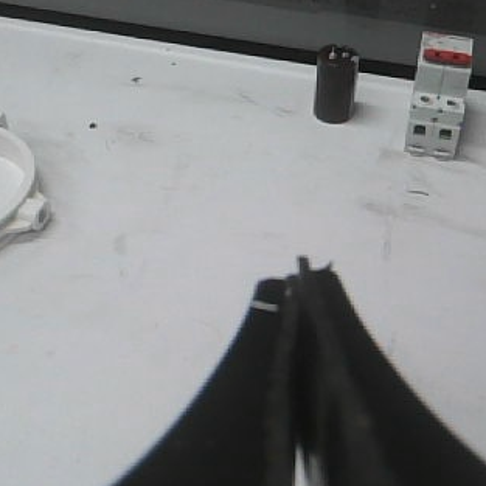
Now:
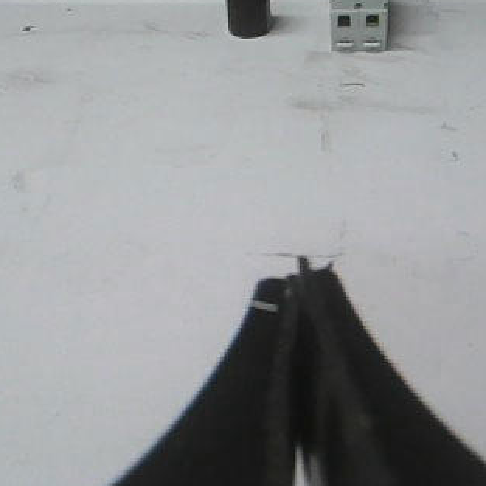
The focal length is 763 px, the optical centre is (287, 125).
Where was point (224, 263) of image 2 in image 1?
hidden
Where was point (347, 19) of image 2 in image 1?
[422, 129]
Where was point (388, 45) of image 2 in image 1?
[456, 155]
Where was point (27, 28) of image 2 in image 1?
[135, 79]
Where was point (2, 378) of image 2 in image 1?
[96, 439]
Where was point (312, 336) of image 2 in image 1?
on the gripper
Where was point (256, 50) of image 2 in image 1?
[336, 138]
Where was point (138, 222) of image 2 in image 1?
[217, 306]
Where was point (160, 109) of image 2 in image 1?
[245, 189]
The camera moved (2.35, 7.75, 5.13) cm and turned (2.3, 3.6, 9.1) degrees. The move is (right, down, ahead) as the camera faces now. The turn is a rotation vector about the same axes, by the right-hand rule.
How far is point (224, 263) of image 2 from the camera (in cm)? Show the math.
In image 1: hidden, so can't triangulate
Depth: about 34.0 cm
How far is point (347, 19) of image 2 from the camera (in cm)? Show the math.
In image 1: (422, 129)
Lens distortion: small
Without the rotation = (422, 129) rotated by (-2.3, -3.6, -9.1) degrees = (375, 142)
Disparity in y = 142 - 19 = 123 px
Pixels from centre = 142 - 125 = 17 px
Depth = (focal length * move down - pixels from centre * move ahead) / disparity = (763 * 7.75 - 17 * 5.13) / 123 = (5913.25 - 87.21) / 123 = 5826.04 / 123 = 47.4 cm
